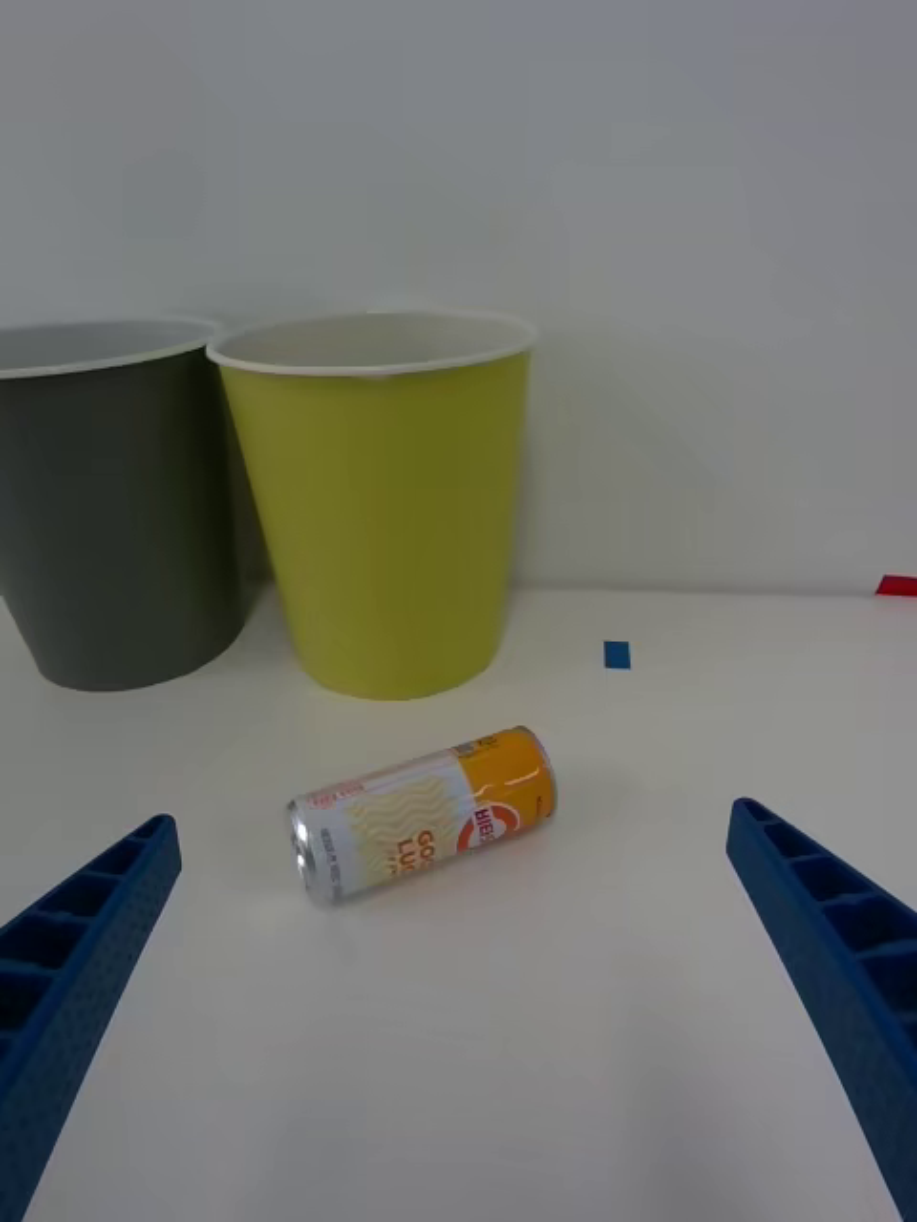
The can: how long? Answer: 13.4 cm
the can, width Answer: 5.3 cm
